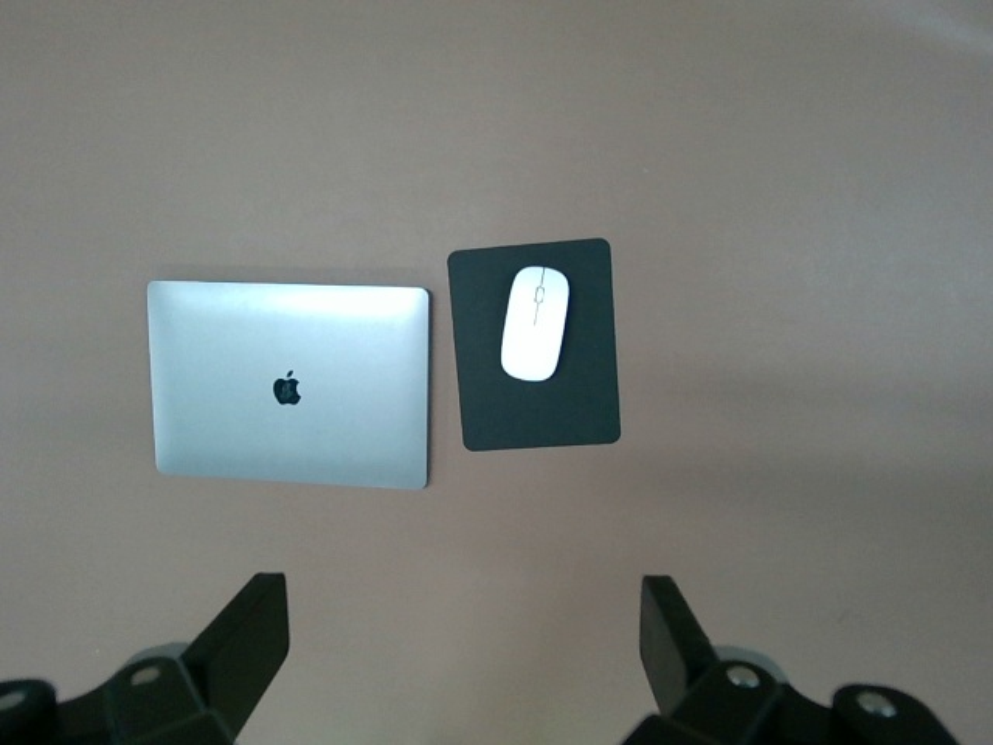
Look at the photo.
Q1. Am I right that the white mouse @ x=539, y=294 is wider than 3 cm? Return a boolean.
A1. true

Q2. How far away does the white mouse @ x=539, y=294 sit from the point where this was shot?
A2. 58.8 cm

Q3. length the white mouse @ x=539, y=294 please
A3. 11.3 cm

